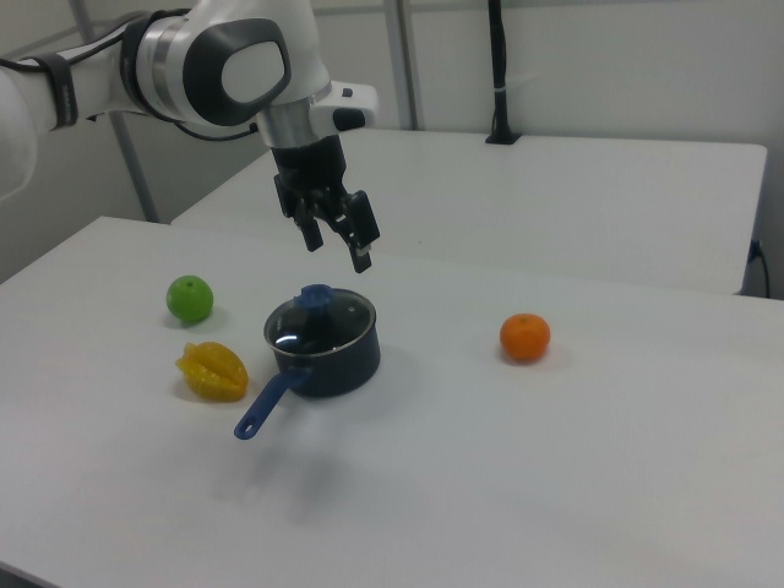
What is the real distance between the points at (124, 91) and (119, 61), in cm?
2.7
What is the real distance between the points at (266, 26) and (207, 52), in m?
0.069
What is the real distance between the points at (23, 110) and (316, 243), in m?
0.429
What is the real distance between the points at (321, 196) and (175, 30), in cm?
23.7
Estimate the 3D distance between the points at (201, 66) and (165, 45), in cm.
4.6
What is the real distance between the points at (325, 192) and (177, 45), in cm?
22.8
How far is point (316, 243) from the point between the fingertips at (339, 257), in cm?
4.4
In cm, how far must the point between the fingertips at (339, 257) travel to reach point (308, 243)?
4.7
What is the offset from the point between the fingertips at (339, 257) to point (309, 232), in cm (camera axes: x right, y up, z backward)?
-3.8, 3.2, -1.2
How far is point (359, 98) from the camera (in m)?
0.765
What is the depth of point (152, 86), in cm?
68.1
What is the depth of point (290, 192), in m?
0.895
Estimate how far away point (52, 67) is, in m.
0.654
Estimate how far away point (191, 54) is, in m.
0.643
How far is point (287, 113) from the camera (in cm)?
74.8
